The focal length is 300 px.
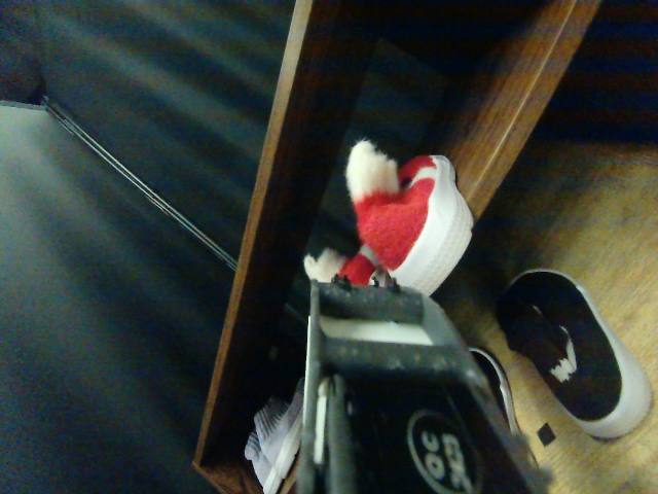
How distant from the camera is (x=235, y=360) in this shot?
0.310 meters

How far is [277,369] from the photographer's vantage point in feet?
1.491

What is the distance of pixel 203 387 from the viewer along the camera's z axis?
47.1cm

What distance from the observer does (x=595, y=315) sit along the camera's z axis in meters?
0.189

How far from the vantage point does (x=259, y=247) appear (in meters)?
0.246

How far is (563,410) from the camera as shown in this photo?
0.621 ft

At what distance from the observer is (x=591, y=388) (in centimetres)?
17.4

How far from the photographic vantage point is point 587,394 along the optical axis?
0.175 meters

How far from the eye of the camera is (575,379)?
0.186 m
